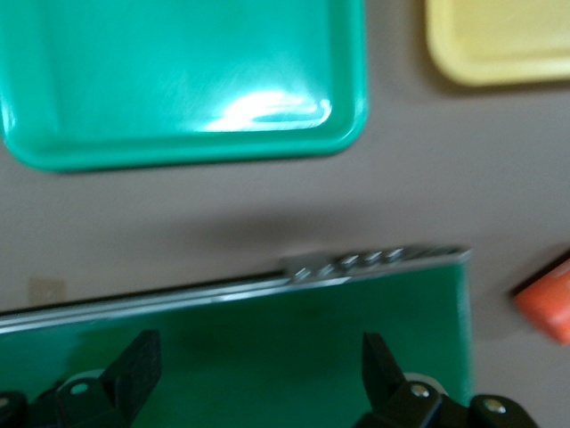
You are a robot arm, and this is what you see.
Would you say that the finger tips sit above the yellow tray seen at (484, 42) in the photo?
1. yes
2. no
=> 2.
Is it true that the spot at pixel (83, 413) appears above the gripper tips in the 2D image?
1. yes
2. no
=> 2.
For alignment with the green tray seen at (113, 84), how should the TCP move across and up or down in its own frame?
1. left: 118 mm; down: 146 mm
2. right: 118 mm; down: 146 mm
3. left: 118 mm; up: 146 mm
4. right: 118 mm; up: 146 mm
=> 3.
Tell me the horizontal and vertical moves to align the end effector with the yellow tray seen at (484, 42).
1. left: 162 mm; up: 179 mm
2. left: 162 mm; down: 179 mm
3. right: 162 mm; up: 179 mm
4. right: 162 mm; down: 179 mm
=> 3.
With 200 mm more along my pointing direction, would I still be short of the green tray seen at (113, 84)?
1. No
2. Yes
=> 1.
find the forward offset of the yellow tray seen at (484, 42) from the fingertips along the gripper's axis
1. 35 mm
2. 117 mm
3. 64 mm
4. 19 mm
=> 2.
